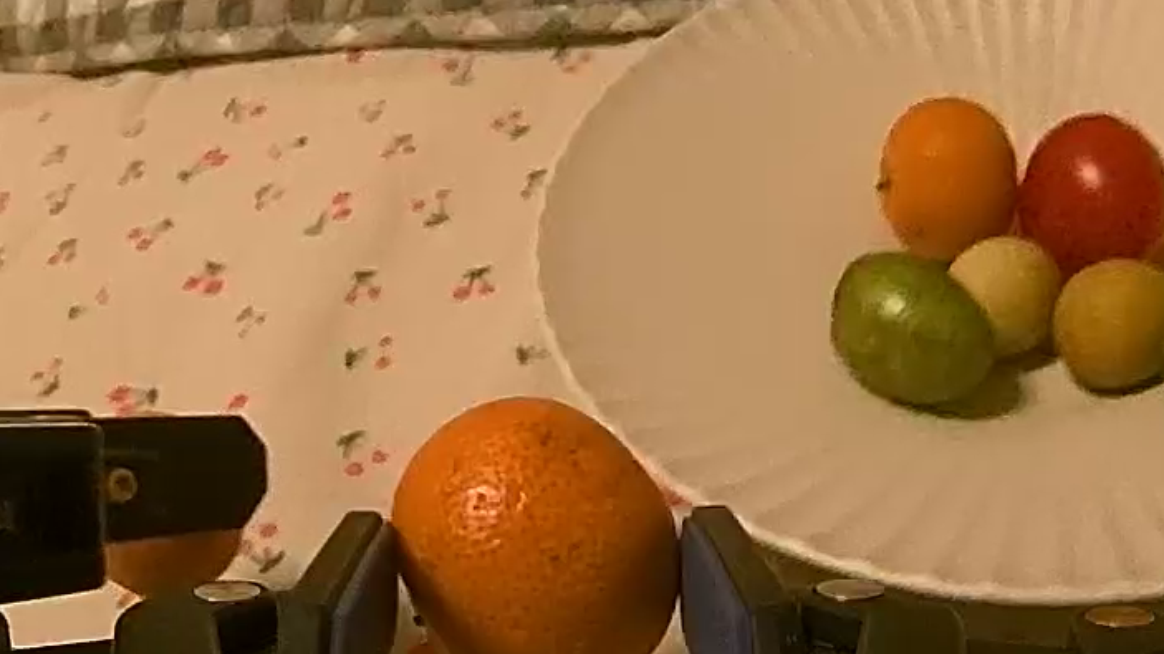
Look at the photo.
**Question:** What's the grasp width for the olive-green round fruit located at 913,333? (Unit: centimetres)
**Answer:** 3.4

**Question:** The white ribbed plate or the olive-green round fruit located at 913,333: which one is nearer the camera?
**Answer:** olive-green round fruit

